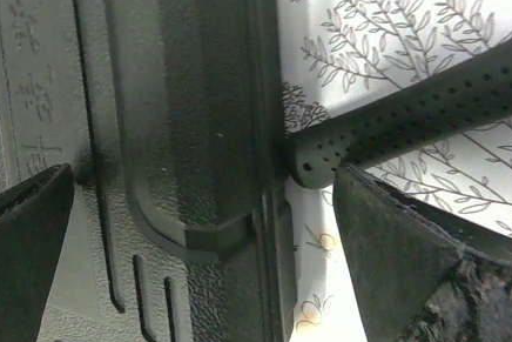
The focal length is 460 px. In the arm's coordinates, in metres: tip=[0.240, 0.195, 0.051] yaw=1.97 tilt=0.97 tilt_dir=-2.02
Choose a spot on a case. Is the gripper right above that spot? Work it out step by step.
Case: pixel (164, 64)
Going straight down, the gripper lands at: (201, 173)
Gap right in the picture ≈ 0.008 m, ignoring height (the point only appears left of the landing spot because of the viewpoint)
Gap up in the picture ≈ 0.037 m
Picture right, in the arm's axes = (cos(yaw), sin(yaw)) = (cos(1.97), sin(1.97)) = (-0.389, 0.921)
Picture up, in the arm's axes = (-sin(yaw), cos(yaw)) = (-0.921, -0.389)
Move = gap right × picture right + gap up × picture up = 0.008 × (-0.389, 0.921) + 0.037 × (-0.921, -0.389) = (-0.037, -0.007) m
Goal = tip + move = (0.240, 0.195) + (-0.037, -0.007) = (0.203, 0.188) m
Length of the move = √((-0.037)² + (-0.007)²) = 0.038 m
Lined up (within 0.02 m)? 0.038 ≥ 0.02, so no
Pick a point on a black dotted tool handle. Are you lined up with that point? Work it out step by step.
Black dotted tool handle: pixel (446, 111)
Going straight down, the gripper lands at: (201, 173)
Gap right in the picture ≈ 0.061 m
Gap up in the picture ≈ 0.023 m
Picture right, in the arm's axes = (cos(yaw), sin(yaw)) = (cos(1.97), sin(1.97)) = (-0.389, 0.921)
Picture up, in the arm's axes = (-sin(yaw), cos(yaw)) = (-0.921, -0.389)
Move = gap right × picture right + gap up × picture up = 0.061 × (-0.389, 0.921) + 0.023 × (-0.921, -0.389) = (-0.045, 0.047) m
Goal = tip + move = (0.240, 0.195) + (-0.045, 0.047) = (0.195, 0.242) m
Length of the move = √((-0.045)² + 0.047²) = 0.065 m
Lined up (within 0.02 m)? 0.065 ≥ 0.02, so no
